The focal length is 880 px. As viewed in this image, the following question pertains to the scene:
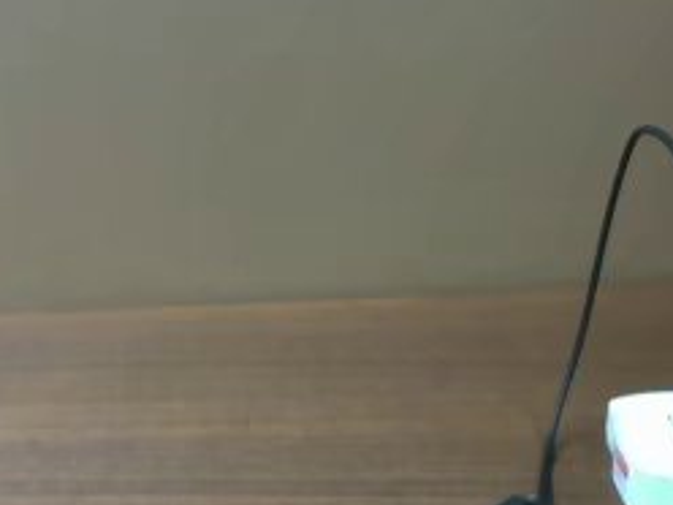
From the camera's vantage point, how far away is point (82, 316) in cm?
65.0

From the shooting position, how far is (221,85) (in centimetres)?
59.3

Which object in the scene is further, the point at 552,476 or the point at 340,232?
the point at 340,232

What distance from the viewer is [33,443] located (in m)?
0.49

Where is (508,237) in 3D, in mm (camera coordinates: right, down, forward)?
(120, -10, 615)

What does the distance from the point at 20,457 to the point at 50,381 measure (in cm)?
8.6

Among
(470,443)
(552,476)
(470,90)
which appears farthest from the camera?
(470,90)

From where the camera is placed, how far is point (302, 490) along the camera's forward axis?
0.43 m

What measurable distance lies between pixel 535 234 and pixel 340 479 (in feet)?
0.84

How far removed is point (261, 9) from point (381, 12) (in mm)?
76

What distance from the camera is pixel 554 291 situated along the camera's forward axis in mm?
611

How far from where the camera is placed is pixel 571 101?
0.58 meters

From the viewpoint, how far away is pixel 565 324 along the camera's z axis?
0.56 m

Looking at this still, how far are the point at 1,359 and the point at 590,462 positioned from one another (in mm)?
392

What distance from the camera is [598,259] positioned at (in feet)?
1.98

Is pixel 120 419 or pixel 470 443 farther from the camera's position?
pixel 120 419

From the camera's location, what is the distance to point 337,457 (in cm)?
45.0

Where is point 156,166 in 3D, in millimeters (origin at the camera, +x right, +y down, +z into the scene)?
(-126, -59, 619)

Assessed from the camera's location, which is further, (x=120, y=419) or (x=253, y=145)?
(x=253, y=145)

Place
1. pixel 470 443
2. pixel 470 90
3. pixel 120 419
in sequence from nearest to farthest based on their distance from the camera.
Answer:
pixel 470 443, pixel 120 419, pixel 470 90

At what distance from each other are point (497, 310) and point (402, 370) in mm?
99

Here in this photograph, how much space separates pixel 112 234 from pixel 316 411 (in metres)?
0.23

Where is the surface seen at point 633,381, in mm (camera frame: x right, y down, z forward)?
(167, 73, 491)
